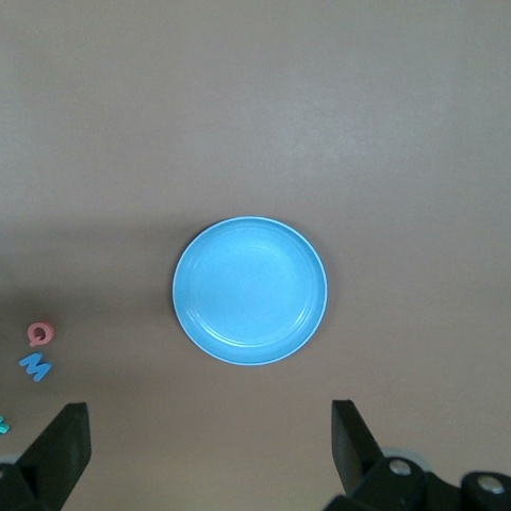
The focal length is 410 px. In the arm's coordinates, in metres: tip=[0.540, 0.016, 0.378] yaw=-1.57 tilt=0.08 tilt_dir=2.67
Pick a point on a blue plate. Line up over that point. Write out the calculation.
Blue plate: pixel (249, 286)
Where the gripper would land: (238, 248)
Error right in the image ≈ 0.014 m
Error up in the image ≈ -0.052 m
Image right, in the arm's axes = (cos(yaw), sin(yaw)) = (cos(-1.57), sin(-1.57)) = (0.001, -1.000)
Image up, in the arm's axes = (-sin(yaw), cos(yaw)) = (1.000, 0.001)
Move = error right × image right + error up × image up = 0.014 × (0.001, -1.000) + (-0.052) × (1.000, 0.001) = (-0.052, -0.014) m
Goal = tip + move = (0.540, 0.016) + (-0.052, -0.014) = (0.488, 0.002) m
Distance to move = √((-0.052)² + (-0.014)²) = 0.054 m
Lined up before the move (within 0.02 m)? 0.054 ≥ 0.02, so no
